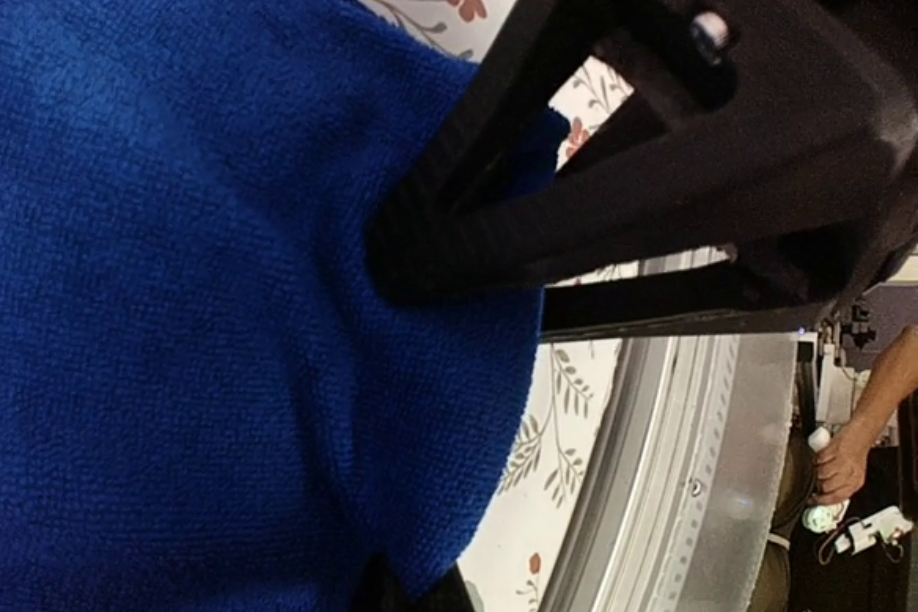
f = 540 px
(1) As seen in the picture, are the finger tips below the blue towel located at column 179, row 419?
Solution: yes
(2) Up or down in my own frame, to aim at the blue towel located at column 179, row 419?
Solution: up
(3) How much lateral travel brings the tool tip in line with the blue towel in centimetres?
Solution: 3.5 cm to the left
